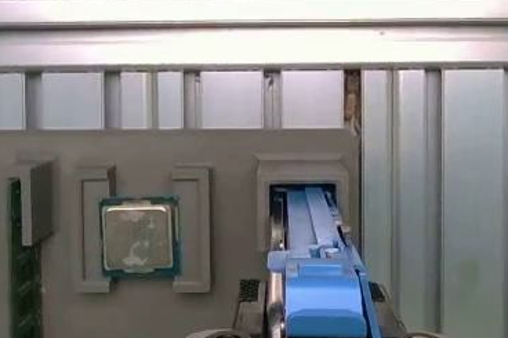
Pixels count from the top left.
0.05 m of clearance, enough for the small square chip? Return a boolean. True
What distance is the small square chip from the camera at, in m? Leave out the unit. 0.252
